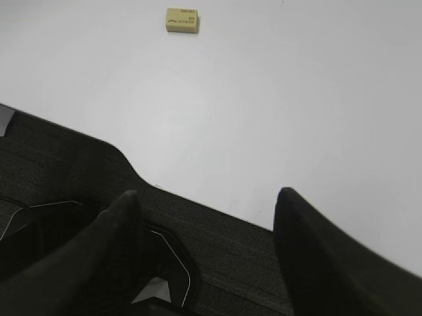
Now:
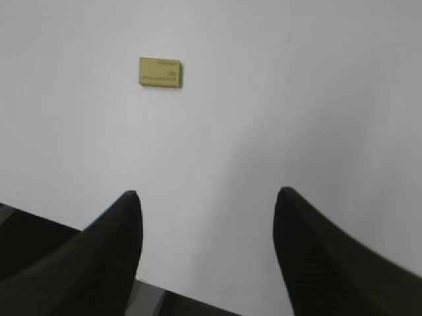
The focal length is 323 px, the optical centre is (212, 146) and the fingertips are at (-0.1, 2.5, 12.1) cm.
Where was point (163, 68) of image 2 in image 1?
[184, 14]
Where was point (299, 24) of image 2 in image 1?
out of view
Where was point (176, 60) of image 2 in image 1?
[195, 9]
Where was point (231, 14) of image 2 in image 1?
out of view
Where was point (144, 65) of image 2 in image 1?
[170, 12]
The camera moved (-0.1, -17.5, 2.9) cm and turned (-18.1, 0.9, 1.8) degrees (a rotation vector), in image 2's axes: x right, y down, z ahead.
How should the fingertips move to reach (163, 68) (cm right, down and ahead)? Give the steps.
In image 1: (184, 14)
Lens distortion: small
Corrected for the turn = (184, 14) rotated by (18.1, -0.9, -1.8) degrees = (165, -127)
Disparity in y = -127 - 68 = -195 px
Pixels from centre = -127 - 146 = -273 px
Depth = (focal length × move down - pixels from centre × move ahead) / disparity = (323 × (-17.5) - (-273) × 2.9) / (-195) = (-5652.5 - (-791.7)) / (-195) = -4860.8 / (-195) = 24.9 cm
Right of the camera = (x - centre x) × depth / focal length = (163 - 212) × 24.9 / 323 = -3.8 cm
Down from the camera = (y - centre y) × depth / focal length = (68 - 146) × 24.9 / 323 = -6.0 cm
From the fingertips = (right, down, depth) - fingertips = (-3.8, -6.0, 24.9) - (-0.1, 2.5, 12.1) = (-3.7, -8.5, 12.8) cm
Between the fingers? no
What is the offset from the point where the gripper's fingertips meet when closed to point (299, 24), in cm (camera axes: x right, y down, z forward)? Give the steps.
In image 1: out of view, so can't triangulate
Depth by eye ≈ 26.1 cm
Right of the camera = (x - centre x) × depth / focal length = (299 - 212) × 26.1 / 323 = 7.0 cm
Down from the camera = (y - centre y) × depth / focal length = (24 - 146) × 26.1 / 323 = -9.9 cm
From the fingertips = (right, down, depth) - fingertips = (7.0, -9.9, 26.1) - (-0.1, 2.5, 12.1) = (7.1, -12.4, 14.0) cm
Between the fingers? no
